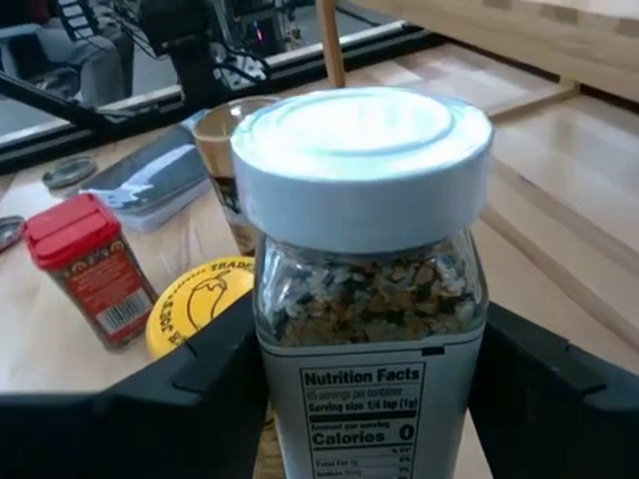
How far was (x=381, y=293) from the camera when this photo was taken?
7.1 cm

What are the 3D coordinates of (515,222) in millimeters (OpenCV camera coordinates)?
(137, -12, 300)

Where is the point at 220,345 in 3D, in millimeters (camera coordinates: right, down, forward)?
(-17, 18, 73)

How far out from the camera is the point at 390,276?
0.070 meters

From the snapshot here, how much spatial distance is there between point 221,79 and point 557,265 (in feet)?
1.580

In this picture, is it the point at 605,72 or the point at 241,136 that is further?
the point at 605,72

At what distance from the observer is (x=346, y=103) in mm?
81

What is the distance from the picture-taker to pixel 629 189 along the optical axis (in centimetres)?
30.5

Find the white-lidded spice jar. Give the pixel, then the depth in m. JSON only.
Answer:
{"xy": [358, 253], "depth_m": 0.066}

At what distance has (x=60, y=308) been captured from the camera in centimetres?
32.4

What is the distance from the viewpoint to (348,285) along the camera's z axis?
0.232 feet

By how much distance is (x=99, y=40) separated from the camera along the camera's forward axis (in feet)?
6.502

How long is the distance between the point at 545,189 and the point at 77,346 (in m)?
0.349

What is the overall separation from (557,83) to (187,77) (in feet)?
1.457

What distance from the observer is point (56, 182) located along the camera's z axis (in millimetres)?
491

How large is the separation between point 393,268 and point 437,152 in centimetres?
1.9

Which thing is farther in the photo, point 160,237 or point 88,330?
point 160,237

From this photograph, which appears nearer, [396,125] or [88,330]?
[396,125]
